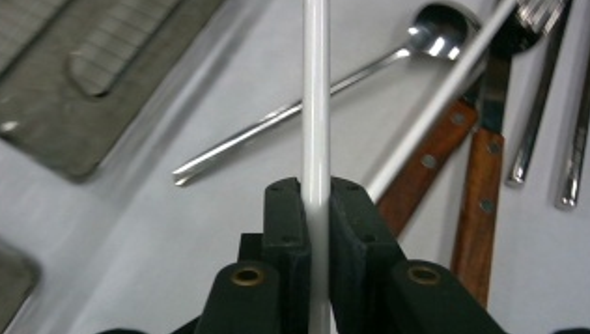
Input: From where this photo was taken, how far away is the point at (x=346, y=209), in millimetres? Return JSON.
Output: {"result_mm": 91}
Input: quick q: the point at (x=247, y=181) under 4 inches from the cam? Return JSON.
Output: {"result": false}
